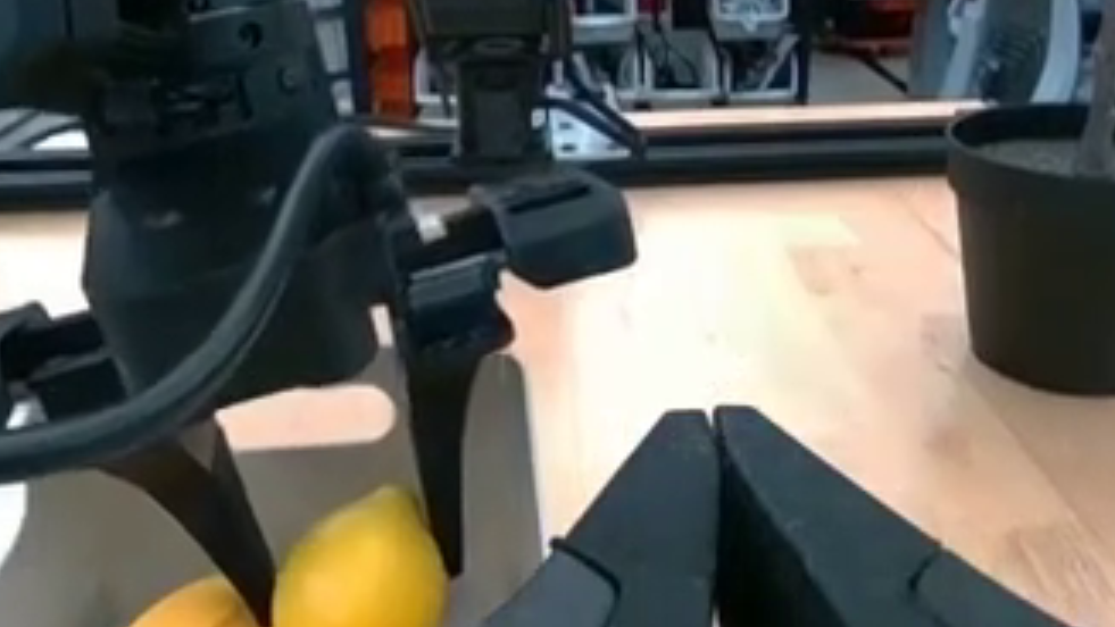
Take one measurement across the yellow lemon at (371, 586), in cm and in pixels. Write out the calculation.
True size ≈ 4.3 cm
Endpoints: (277, 586), (444, 586)
Size in the image = 444 − 277 = 167 px
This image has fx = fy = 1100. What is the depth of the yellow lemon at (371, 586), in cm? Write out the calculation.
Distance from the camera = focal length × true size ÷ size in the image = 1100 × 4.3 ÷ 167 = 28.3 cm
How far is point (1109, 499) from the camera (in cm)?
40.0
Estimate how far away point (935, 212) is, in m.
0.68
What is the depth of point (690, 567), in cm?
7.0
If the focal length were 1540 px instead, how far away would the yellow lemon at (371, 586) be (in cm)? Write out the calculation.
Distance from the camera = focal length × true size ÷ size in the image = 1540 × 4.3 ÷ 167 = 39.7 cm
